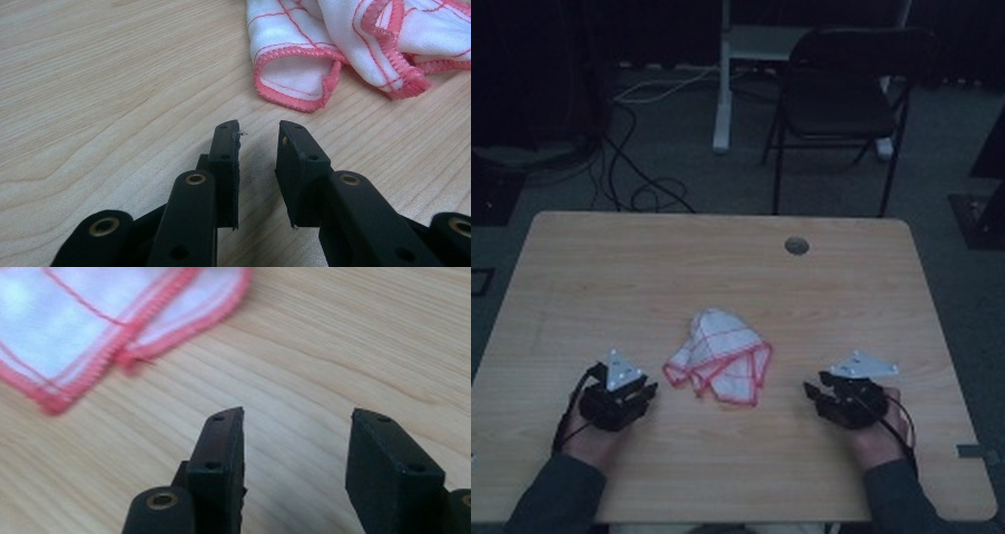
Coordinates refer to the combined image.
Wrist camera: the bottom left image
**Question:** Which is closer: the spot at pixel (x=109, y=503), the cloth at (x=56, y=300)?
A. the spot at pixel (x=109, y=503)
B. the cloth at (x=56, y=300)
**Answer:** A

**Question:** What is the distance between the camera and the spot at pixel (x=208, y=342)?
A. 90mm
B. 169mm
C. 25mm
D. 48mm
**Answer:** B

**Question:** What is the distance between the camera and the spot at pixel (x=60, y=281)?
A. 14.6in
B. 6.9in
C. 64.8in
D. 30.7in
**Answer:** B

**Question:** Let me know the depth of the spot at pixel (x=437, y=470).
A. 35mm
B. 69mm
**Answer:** B

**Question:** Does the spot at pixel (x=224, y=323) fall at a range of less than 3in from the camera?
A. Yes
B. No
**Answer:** B

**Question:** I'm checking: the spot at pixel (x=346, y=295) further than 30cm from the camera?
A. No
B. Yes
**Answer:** A

